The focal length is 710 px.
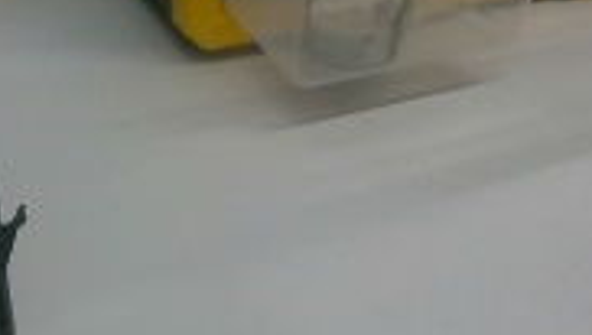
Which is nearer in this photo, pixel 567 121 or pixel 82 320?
pixel 82 320

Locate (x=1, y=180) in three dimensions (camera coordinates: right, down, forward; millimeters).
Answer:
(-108, 5, 257)

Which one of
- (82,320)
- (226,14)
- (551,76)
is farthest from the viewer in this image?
(551,76)

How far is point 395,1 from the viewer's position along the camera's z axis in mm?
275

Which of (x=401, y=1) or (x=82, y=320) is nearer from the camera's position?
(x=82, y=320)

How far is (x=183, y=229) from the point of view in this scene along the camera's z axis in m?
0.24

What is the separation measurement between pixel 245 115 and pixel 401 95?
2.93 inches

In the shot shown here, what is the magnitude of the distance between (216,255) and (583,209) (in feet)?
0.46

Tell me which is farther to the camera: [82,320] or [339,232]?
[339,232]

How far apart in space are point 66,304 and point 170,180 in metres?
0.07

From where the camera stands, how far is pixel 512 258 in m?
0.24

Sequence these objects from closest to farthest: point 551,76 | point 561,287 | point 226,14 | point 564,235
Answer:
point 561,287, point 564,235, point 226,14, point 551,76

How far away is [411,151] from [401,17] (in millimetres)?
54

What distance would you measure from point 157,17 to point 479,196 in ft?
0.64

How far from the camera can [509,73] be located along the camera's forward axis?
1.148 feet

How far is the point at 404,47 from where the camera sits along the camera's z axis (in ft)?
0.96

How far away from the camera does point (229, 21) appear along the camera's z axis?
31.8 centimetres

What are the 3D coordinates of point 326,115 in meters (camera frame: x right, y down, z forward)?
(0.013, -0.022, 0.308)

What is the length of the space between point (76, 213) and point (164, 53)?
117mm

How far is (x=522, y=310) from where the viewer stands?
0.23 metres

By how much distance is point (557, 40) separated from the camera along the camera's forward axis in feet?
1.26

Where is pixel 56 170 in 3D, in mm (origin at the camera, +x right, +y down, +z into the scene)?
(-90, 1, 264)

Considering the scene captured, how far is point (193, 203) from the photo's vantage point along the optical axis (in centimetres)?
25.5
